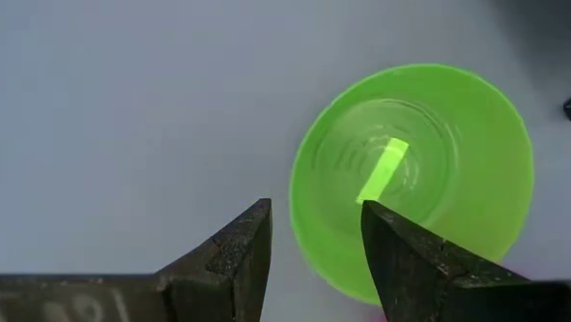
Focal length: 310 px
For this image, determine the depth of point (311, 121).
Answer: 17.2 centimetres
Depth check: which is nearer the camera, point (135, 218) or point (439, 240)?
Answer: point (439, 240)
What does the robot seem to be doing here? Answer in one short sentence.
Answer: It seems to be picking up or placing a small block in a green bowl.
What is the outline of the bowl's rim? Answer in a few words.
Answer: Round
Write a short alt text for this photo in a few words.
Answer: Gripper above a green bowl holding a small block
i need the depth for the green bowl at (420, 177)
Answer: 17.8 centimetres
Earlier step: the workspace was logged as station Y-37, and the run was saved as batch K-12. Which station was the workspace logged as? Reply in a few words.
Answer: Station Y-37
